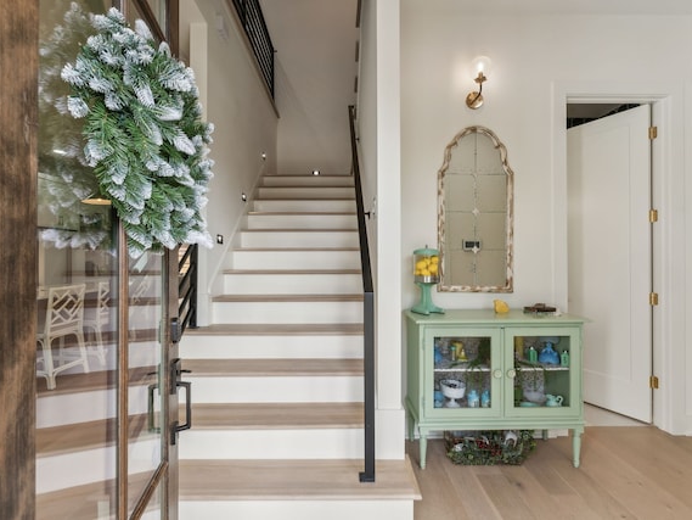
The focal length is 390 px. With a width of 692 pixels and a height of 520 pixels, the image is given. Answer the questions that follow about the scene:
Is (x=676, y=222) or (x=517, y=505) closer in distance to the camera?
(x=517, y=505)

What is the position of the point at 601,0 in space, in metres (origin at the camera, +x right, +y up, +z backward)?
(1.86, 1.89, -2.87)

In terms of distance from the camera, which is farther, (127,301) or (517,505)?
(517,505)

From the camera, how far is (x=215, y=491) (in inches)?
71.8

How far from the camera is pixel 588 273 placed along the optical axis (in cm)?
341

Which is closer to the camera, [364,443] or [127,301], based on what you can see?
[127,301]

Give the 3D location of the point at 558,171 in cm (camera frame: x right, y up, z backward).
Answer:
(165, 69, -305)

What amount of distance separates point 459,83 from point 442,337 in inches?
76.2

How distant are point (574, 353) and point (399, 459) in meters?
1.38

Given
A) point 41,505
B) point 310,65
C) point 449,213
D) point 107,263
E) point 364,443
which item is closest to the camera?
point 41,505

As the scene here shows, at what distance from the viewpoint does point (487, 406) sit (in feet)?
8.30

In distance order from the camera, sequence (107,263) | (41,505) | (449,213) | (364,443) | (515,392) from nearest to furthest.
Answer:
(41,505)
(107,263)
(364,443)
(515,392)
(449,213)

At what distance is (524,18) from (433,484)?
3.39 metres

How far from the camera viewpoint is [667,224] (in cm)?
302

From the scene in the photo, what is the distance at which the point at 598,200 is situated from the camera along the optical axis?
335cm

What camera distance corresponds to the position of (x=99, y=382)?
827mm

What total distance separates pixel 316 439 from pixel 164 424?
3.53ft

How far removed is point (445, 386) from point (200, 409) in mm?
1514

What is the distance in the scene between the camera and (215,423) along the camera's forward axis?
6.85ft

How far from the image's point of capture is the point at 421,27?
300 cm

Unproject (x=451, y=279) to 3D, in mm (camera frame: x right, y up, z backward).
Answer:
(813, -150, -3025)

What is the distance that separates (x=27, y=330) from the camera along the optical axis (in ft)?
1.74

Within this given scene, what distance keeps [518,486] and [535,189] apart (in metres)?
2.07
